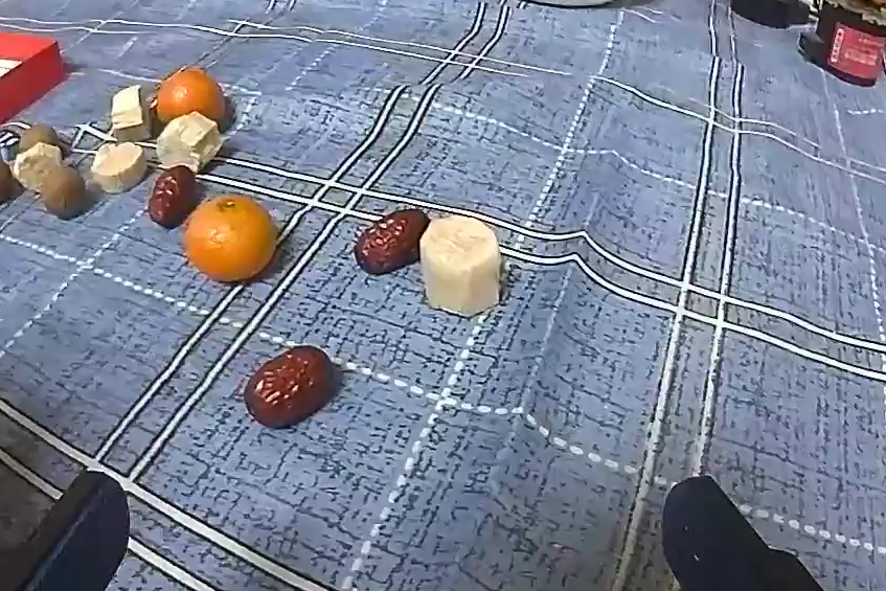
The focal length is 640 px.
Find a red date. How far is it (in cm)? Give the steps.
Pixel: (289, 386)
Opposite edges: (251, 415), (331, 359)
Size in pixels = sqrt((331 - 251)^2 + (415 - 359)^2) = 98 px
Actual size: about 2.9 cm
Depth = focal length * actual size / size in pixels = 640 * 2.9 / 98 = 18.9 cm
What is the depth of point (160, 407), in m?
0.193
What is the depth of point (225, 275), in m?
0.226
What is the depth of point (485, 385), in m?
0.196
